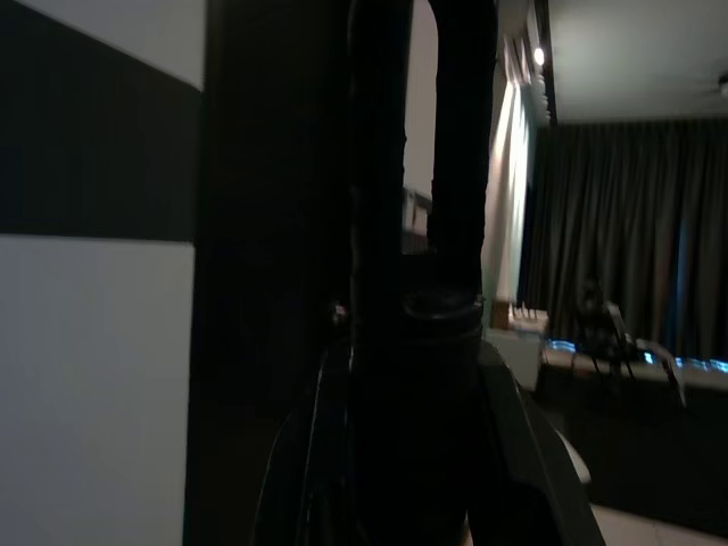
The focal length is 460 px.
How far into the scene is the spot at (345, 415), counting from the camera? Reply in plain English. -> The spot at (345, 415) sits about 7.2 cm away.
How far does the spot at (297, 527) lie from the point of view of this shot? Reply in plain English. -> 6.1 cm from the camera.
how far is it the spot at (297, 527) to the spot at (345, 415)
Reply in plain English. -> The distance is about 1.7 cm.
